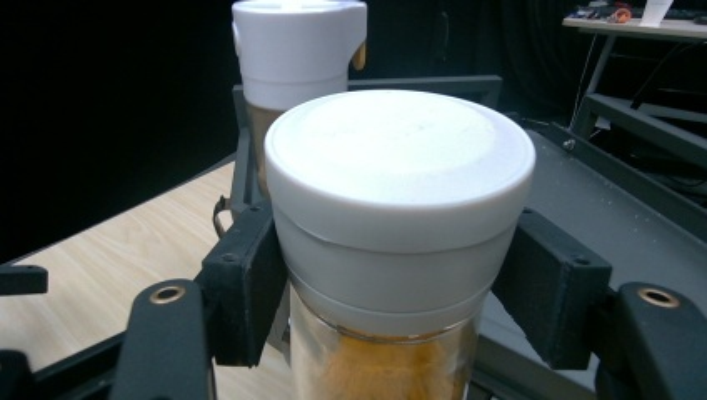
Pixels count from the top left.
What's the straight distance from the spot at (529, 17) over to the jar seen at (399, 242)? (Unit: m)
It comes to 2.842 m.
Identify whichever of the spot at (597, 29) and the jar seen at (399, 242) lies farther from the camera.
It's the spot at (597, 29).
Between the spot at (621, 24) and the spot at (544, 79), how far is it? (Unit: m)
About 0.984 m apart.
Estimate the distance between the camera and the spot at (544, 79). (Unit: m)
Close to 2.473 m.
